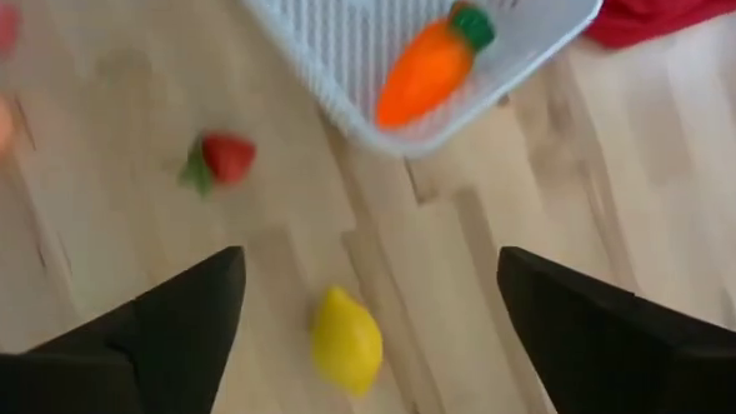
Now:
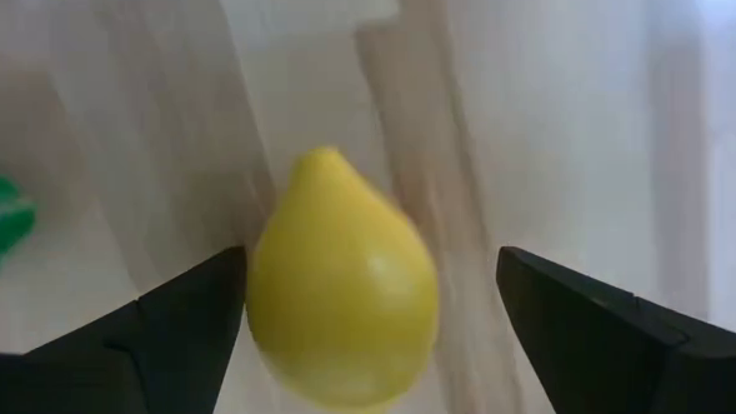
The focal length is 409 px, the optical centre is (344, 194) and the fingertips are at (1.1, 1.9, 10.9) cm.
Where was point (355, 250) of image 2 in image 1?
[349, 327]
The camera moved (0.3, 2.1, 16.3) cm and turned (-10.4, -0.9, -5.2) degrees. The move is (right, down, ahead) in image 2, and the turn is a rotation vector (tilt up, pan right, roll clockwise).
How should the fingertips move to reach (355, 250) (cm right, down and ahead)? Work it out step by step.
In image 1: (349, 327)
Lens distortion: small
Corrected for the turn = (349, 327) rotated by (10.4, 0.9, 5.2) degrees = (347, 249)
Shift in x = 347 - 355 = -8 px, too small to triangulate
Depth: about 8.8 cm
Right of the camera = (x - centre x) * depth / focal length = (355 - 344) * 8.8 / 409 = 0.2 cm
Down from the camera = (y - centre y) * depth / focal length = (250 - 194) * 8.8 / 409 = 1.2 cm
Offset = (right, down, depth) - fingertips = (0.2, 1.2, 8.8) - (1.1, 1.9, 10.9) = (-0.9, -0.7, -2.1) cm
Between the fingers? maybe
